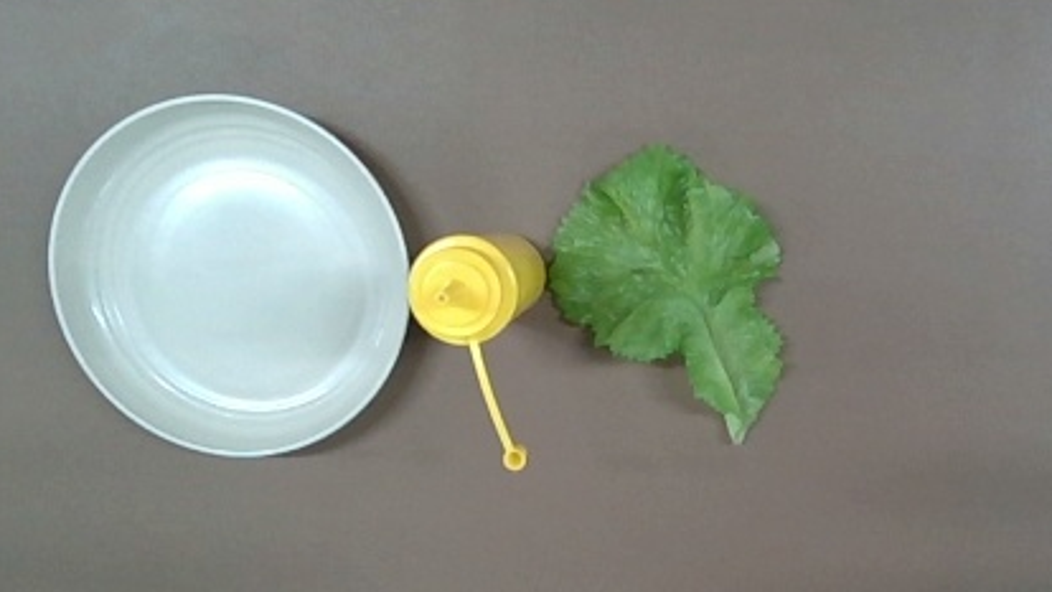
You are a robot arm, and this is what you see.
Suppose the yellow squeeze bottle at <473, 283> is moved to where the leaf now sits. Which way does it go in the image, right or left?
right

Suppose the yellow squeeze bottle at <473, 283> gets carried past the leaf to its far side. Would it go left or right across the image?
right

